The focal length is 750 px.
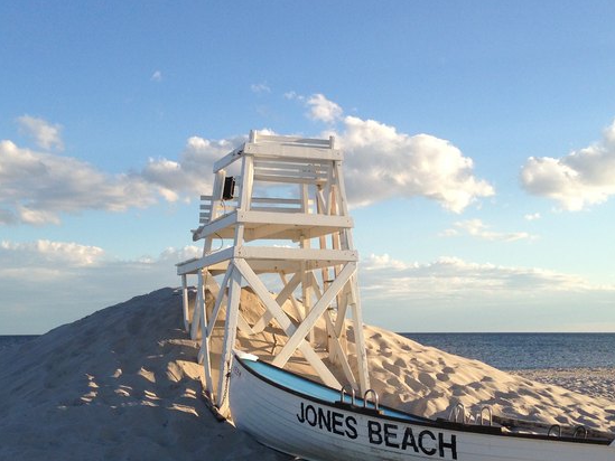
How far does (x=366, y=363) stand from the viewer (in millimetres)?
11810

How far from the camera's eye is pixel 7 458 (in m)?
9.41

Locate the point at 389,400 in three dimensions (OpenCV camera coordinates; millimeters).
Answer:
(1291, 2699, 11977)

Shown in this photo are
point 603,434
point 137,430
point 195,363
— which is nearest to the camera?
point 603,434

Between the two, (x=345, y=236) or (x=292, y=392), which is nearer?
(x=292, y=392)

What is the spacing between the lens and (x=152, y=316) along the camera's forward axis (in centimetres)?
1398

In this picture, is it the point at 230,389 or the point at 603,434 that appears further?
the point at 230,389

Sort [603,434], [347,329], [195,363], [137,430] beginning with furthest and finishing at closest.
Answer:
1. [347,329]
2. [195,363]
3. [137,430]
4. [603,434]

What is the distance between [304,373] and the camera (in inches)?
507

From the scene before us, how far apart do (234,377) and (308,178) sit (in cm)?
373

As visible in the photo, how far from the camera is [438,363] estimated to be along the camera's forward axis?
14.4m

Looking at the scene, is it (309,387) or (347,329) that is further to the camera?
(347,329)

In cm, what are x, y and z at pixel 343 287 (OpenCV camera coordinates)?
(55, 89, 1177)

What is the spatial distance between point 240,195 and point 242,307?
3839 millimetres

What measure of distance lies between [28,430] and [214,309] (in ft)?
11.0

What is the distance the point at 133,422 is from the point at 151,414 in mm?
299

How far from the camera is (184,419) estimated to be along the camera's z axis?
10.4 metres

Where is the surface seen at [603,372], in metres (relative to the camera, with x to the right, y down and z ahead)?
(12.73, 6.13, 33.20)

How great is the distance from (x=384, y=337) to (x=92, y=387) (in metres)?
6.34

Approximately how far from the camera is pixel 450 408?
11.7 m

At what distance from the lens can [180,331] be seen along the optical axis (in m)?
13.4

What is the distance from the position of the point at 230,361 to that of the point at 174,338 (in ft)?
8.81

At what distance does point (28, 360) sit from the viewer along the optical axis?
13.5m
